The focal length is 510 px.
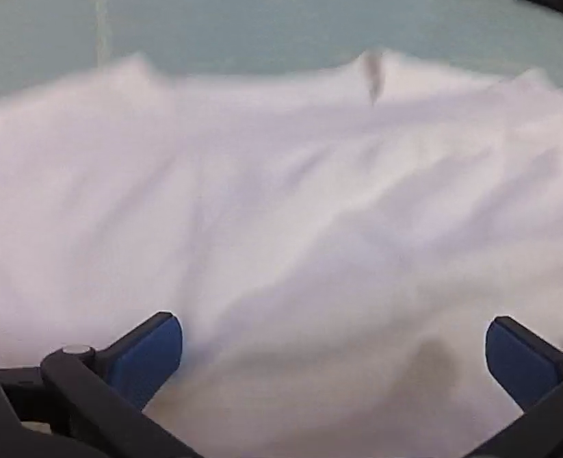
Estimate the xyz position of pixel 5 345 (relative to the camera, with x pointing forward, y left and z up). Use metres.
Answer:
(0.138, 0.085, -0.036)

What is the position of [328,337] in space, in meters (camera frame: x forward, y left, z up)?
(0.161, -0.015, -0.035)

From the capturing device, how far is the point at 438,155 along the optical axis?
238 millimetres

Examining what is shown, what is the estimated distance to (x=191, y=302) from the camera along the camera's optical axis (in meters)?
0.16

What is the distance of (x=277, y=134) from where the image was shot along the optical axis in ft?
0.77

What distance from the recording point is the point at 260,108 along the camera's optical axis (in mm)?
260

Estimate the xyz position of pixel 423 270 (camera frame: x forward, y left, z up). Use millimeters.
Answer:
(183, -52, -16)

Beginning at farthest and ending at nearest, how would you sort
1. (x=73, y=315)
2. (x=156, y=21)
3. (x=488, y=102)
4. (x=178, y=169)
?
1. (x=156, y=21)
2. (x=488, y=102)
3. (x=178, y=169)
4. (x=73, y=315)

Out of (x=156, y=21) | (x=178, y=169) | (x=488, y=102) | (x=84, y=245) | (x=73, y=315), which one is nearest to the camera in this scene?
(x=73, y=315)

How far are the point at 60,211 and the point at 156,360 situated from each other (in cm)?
9.0

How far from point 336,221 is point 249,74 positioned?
0.14 m

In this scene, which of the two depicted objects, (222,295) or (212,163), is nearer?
(222,295)

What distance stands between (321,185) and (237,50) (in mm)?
161

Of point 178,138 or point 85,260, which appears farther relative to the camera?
point 178,138

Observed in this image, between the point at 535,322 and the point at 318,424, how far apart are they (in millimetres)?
96

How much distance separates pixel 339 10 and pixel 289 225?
0.29 m

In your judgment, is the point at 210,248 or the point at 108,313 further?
the point at 210,248

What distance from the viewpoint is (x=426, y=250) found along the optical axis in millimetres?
192

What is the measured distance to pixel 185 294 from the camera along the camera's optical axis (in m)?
0.16

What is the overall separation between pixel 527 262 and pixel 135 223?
0.16 m

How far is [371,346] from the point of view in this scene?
0.16 metres

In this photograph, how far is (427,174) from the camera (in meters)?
0.23

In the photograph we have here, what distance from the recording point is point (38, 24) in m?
0.33
